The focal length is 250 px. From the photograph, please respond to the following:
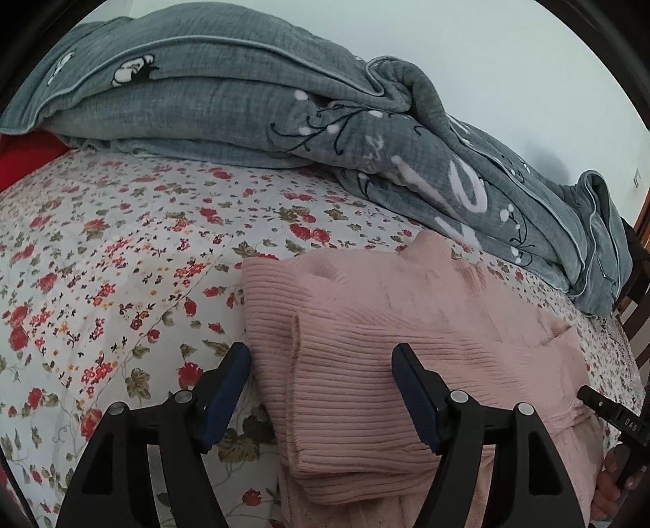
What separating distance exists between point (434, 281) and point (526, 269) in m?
0.324

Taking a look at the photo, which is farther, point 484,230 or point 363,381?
point 484,230

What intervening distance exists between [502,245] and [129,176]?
580 mm

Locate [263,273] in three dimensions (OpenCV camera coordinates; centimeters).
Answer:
(-3.2, -0.5, 13.8)

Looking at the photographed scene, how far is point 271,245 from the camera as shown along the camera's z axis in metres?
0.203

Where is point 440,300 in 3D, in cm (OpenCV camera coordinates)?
(10.5, 1.6, 20.2)

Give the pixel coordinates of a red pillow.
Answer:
[24,163]

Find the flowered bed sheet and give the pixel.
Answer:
[102, 264]

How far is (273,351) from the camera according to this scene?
11.1 cm

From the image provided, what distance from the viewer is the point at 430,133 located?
0.952 feet

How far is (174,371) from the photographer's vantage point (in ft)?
0.333

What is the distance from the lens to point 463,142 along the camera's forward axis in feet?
1.014

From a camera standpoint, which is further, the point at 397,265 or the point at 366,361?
the point at 397,265

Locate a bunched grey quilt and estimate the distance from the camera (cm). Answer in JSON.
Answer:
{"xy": [284, 114], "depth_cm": 25.6}

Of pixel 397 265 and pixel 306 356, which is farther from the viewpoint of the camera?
pixel 397 265

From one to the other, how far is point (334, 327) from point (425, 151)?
0.284 meters

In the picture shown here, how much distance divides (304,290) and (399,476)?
0.338 feet

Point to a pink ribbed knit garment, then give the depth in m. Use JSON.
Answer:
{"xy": [366, 325], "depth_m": 0.124}

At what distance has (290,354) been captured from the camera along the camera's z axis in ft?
0.351

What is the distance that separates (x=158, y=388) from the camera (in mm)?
91

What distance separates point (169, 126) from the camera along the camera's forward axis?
248 mm
